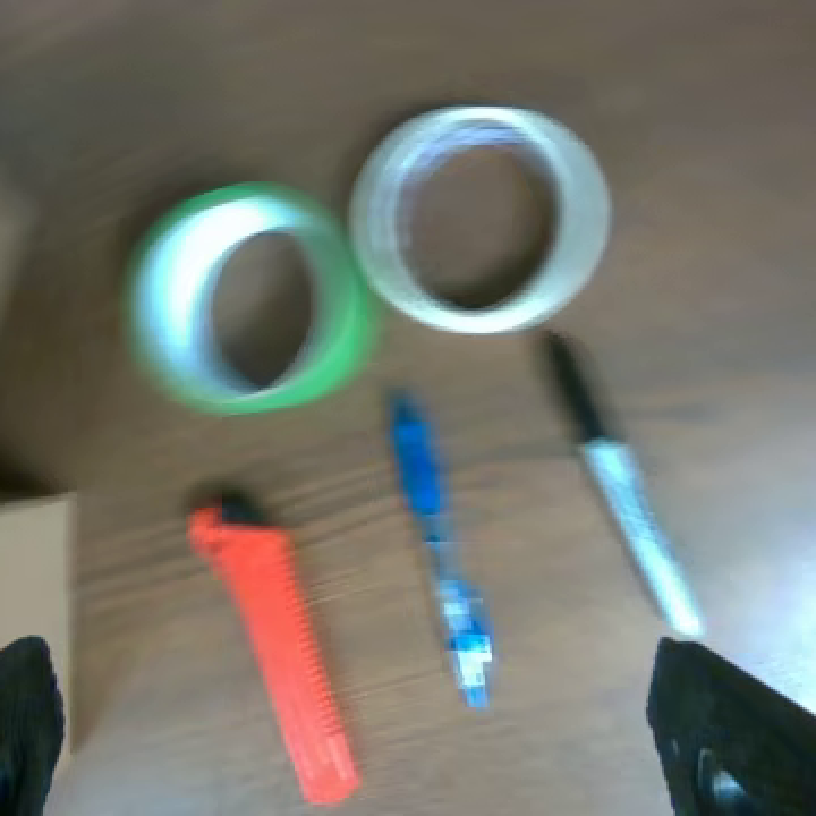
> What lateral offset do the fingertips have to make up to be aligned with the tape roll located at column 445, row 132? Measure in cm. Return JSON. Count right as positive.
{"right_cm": 3.4}
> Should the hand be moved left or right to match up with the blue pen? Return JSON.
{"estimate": "right"}
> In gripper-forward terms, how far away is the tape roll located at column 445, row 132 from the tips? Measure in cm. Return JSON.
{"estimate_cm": 25.8}
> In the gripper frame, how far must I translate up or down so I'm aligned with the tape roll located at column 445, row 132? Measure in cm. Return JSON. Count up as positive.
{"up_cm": 4.7}
